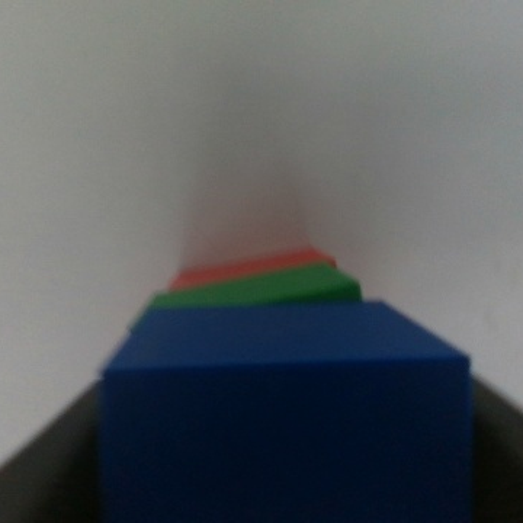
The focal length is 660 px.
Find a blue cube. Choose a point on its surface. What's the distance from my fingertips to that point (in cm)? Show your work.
Where the fingertips would meet: pixel (272, 433), depth: about 11.9 cm
Blue cube: pixel (285, 408), depth: about 9.5 cm
Forward = object depth - fingertip depth = 9.5 - 11.9 = -2.4 cm
Right of the fingertips: about 0.1 cm
Down from the fingertips: about -1.0 cm
Distance = sqrt(forward^2 + right^2 + down^2) = sqrt((-2.4)^2 + 0.1^2 + (-1.0)^2) = 2.6 cm
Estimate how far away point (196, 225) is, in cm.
23.2
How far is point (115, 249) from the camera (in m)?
0.23
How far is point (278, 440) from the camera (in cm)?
9.5
